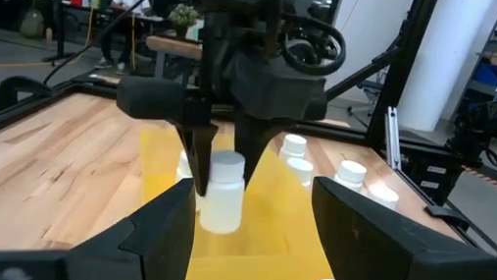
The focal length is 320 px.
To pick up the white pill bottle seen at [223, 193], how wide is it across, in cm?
About 3 centimeters, judging by the image.

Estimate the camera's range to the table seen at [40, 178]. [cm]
40 centimeters, roughly.

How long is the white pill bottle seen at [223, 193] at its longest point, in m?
About 0.08 meters.

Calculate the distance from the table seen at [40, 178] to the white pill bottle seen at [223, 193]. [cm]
Roughly 26 centimeters.

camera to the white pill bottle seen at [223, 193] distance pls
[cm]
Maybe 28 centimeters.

